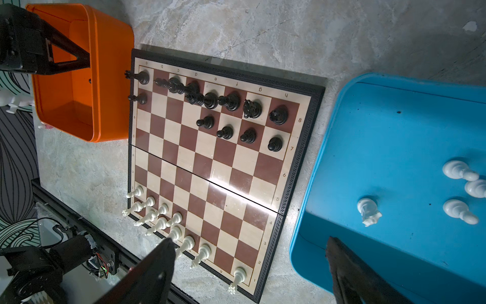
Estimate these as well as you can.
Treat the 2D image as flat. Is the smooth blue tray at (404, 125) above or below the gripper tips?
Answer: above
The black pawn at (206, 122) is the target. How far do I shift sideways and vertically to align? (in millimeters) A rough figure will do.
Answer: left 53 / up 17
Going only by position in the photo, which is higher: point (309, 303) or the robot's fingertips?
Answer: the robot's fingertips
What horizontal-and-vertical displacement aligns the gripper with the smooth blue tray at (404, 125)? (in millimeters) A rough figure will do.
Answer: right 150 / up 34
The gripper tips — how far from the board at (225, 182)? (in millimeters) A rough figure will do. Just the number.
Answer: 146
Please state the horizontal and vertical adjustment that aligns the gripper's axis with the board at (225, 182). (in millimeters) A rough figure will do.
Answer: left 31 / down 56
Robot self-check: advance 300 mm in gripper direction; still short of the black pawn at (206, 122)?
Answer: no
